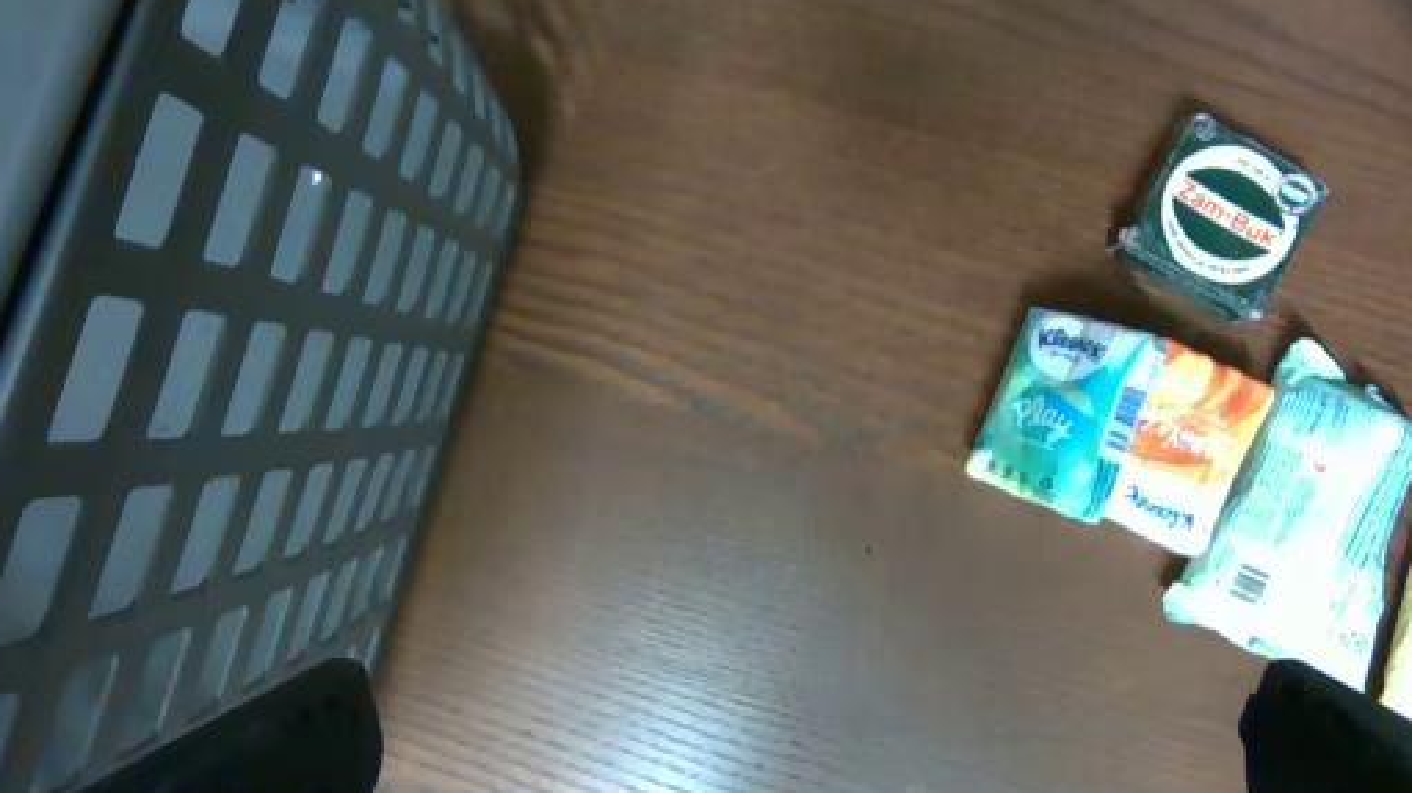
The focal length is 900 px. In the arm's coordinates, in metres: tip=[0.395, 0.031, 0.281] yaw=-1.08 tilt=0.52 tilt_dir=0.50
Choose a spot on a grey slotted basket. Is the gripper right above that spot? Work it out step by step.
Grey slotted basket: pixel (172, 482)
Going straight down, the gripper lands at: (799, 520)
Offset right in the picture: about -0.132 m
Offset up in the picture: about 0.020 m
Picture right, in the arm's axes = (cos(yaw), sin(yaw)) = (cos(-1.08), sin(-1.08)) = (0.471, -0.882)
Picture up, in the arm's axes = (-sin(yaw), cos(yaw)) = (0.882, 0.471)
Move = offset right * picture right + offset up * picture up = -0.132 * (0.471, -0.882) + 0.020 * (0.882, 0.471) = (-0.045, 0.126) m
Target = tip + move = (0.395, 0.031) + (-0.045, 0.126) = (0.350, 0.157) m
Distance to move = sqrt((-0.045)^2 + 0.126^2) = 0.134 m
Lined up (within 0.02 m)? 0.134 >= 0.02, so no
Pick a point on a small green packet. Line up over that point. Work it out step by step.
Small green packet: pixel (1228, 211)
Going straight down, the gripper lands at: (799, 520)
Offset right in the picture: about 0.170 m
Offset up in the picture: about 0.128 m
Picture right, in the arm's axes = (cos(yaw), sin(yaw)) = (cos(-1.08), sin(-1.08)) = (0.471, -0.882)
Picture up, in the arm's axes = (-sin(yaw), cos(yaw)) = (0.882, 0.471)
Move = offset right * picture right + offset up * picture up = 0.170 * (0.471, -0.882) + 0.128 * (0.882, 0.471) = (0.193, -0.090) m
Target = tip + move = (0.395, 0.031) + (0.193, -0.090) = (0.588, -0.059) m
Distance to move = sqrt(0.193^2 + (-0.090)^2) = 0.213 m
Lined up before moving (within 0.02 m)? 0.213 >= 0.02, so no
